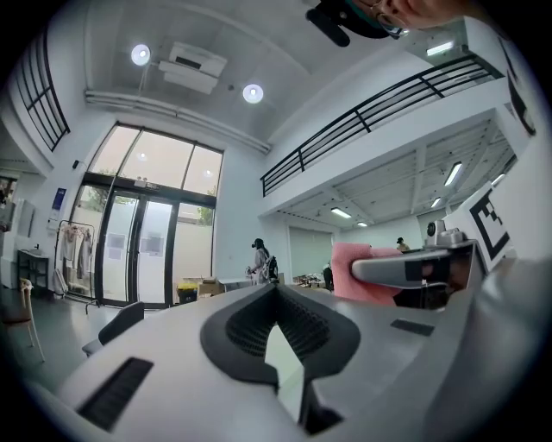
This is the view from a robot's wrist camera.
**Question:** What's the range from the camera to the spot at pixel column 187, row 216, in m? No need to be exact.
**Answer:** 2.80 meters

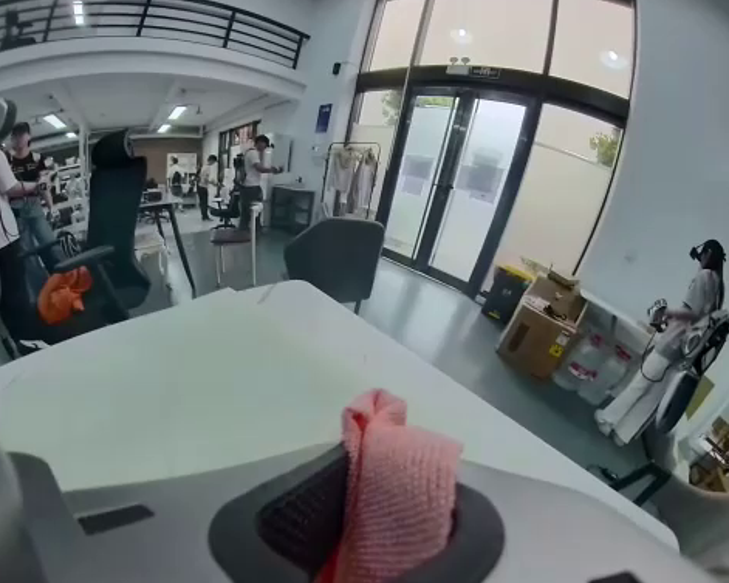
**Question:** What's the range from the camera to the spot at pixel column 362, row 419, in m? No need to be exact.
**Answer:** 0.07 meters

